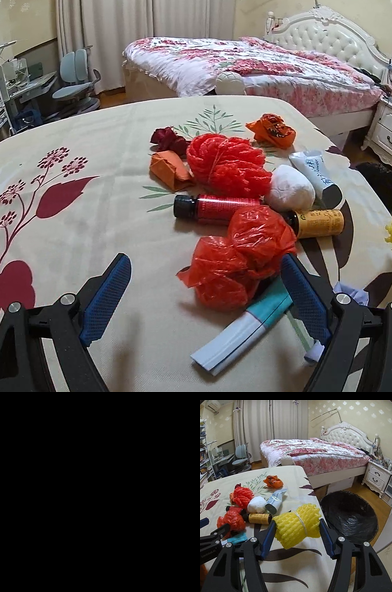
[INFO] the red plastic bag near 240,253 ↔ pixel 353,49 distance: 98.8 inches
[INFO] farther one between the red plastic bag near 240,253 and pixel 98,143: pixel 98,143
[INFO] pixel 202,19/pixel 353,49 farther from lens: pixel 202,19
[INFO] pixel 107,78 camera depth: 90.8 inches
[INFO] farther item, pixel 192,148 vs pixel 217,366: pixel 192,148
